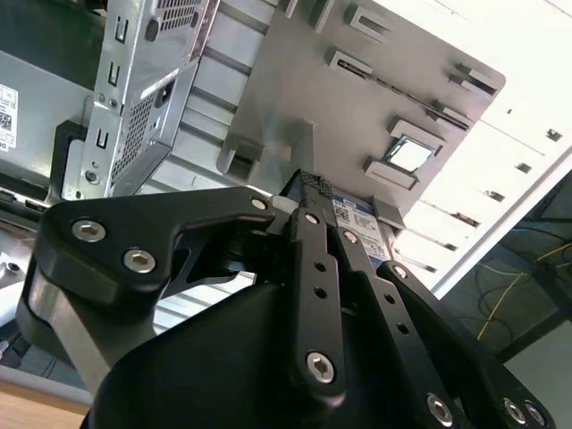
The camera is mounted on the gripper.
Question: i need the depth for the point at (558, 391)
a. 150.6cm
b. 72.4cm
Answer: a

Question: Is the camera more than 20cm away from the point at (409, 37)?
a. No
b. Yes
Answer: b

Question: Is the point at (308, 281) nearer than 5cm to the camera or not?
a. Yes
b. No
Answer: b

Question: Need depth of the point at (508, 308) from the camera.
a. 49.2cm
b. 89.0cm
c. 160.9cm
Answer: c

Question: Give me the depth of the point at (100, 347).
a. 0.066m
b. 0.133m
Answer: a

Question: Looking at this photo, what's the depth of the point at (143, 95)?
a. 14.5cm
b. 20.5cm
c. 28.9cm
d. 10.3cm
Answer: b

